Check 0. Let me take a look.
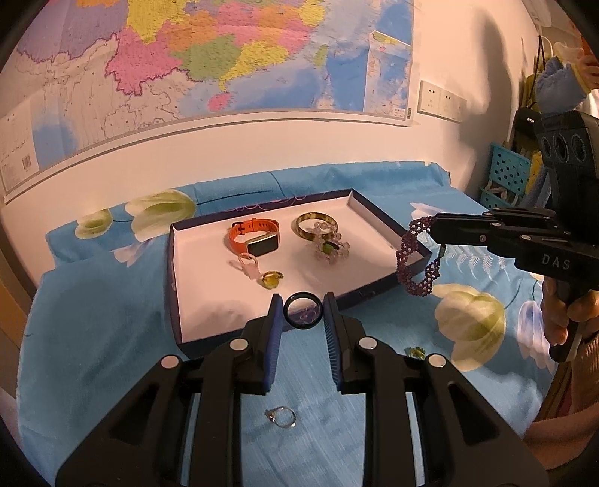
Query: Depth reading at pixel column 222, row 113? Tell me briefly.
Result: About 31 centimetres.
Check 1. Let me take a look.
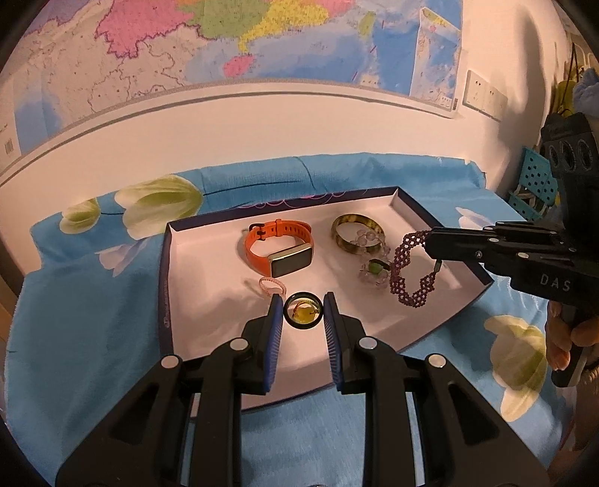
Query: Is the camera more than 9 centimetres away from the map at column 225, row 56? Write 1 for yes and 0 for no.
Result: 1
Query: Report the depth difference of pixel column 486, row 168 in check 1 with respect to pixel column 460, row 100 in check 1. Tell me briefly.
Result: About 18 centimetres.
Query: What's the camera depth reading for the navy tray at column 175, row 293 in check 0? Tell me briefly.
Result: Close to 20 centimetres.
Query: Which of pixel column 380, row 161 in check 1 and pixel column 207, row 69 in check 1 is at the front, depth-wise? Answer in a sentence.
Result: Pixel column 207, row 69 in check 1 is closer.
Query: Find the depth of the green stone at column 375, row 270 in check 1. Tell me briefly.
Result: Looks like 21 centimetres.
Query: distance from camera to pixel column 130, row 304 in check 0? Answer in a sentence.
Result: I'd estimate 20 centimetres.
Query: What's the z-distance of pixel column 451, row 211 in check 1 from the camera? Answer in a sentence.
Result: It's about 33 centimetres away.
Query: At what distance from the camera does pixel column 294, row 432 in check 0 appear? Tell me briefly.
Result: Roughly 13 centimetres from the viewpoint.
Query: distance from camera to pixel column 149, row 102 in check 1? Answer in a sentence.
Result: That's 19 centimetres.
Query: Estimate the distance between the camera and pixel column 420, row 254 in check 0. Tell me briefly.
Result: Close to 27 centimetres.
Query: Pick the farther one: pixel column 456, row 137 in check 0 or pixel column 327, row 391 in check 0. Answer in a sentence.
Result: Pixel column 456, row 137 in check 0, it's more distant.
